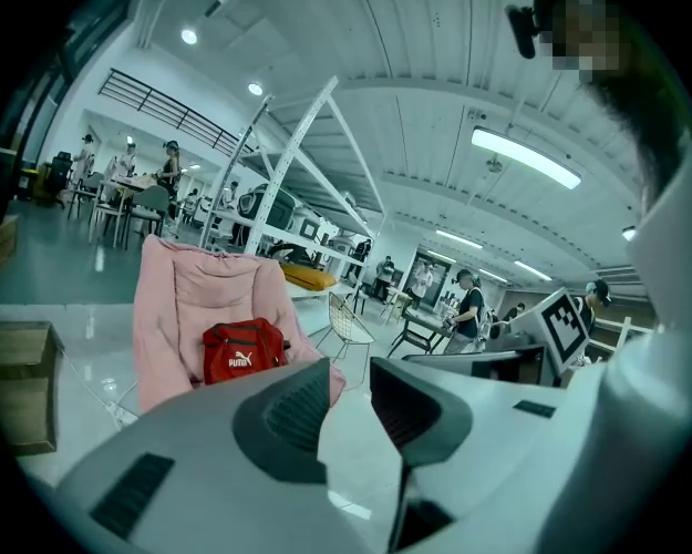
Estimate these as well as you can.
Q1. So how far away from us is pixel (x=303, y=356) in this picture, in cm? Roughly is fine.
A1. around 63 cm

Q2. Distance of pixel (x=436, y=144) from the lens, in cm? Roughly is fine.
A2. around 167 cm

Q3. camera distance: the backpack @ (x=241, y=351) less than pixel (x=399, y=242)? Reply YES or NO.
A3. YES

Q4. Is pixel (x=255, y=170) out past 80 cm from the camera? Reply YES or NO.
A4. YES

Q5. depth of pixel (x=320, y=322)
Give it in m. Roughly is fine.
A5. around 2.03 m

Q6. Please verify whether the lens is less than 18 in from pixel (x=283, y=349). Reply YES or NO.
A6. NO

